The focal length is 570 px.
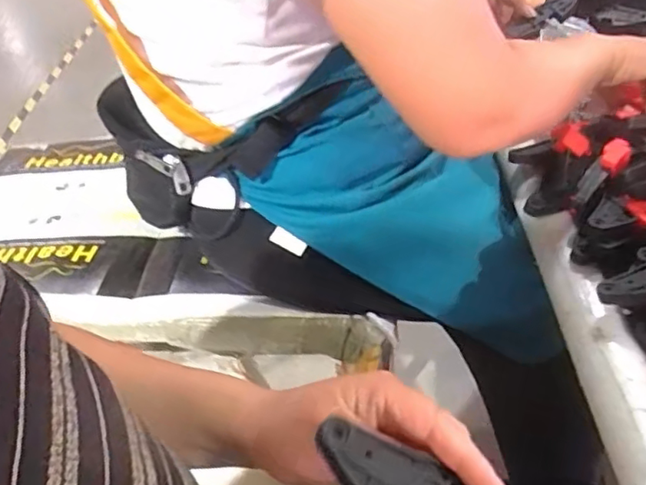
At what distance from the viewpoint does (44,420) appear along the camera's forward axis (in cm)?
20.9

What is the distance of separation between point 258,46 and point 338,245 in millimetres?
184

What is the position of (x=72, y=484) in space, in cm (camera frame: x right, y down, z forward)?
(-8.3, 8.1, 20.0)

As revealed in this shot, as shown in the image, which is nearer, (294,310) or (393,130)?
(393,130)

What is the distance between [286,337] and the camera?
58.5 centimetres

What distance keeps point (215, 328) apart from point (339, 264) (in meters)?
0.155

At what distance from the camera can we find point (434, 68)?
0.396 metres

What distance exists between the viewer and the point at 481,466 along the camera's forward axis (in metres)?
0.264

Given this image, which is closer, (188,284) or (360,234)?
(360,234)

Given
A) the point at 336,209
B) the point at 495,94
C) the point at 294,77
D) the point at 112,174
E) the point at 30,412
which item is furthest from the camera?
the point at 112,174

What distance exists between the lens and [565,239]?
50.5 centimetres

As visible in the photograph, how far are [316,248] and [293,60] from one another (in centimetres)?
16.7

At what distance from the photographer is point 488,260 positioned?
1.840 ft

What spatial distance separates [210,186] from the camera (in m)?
0.794

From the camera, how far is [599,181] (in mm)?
496

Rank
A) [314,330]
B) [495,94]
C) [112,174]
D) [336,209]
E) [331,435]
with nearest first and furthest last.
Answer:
[331,435], [495,94], [336,209], [314,330], [112,174]

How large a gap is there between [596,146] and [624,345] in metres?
0.245

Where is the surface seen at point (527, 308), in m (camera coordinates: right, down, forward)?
(0.211, 0.068, 0.571)

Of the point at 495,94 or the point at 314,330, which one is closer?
the point at 495,94

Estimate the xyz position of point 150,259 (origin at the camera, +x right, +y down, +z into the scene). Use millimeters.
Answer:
(-195, 20, 679)

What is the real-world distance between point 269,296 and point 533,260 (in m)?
0.271

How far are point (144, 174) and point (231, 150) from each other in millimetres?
108

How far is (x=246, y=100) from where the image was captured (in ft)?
1.524
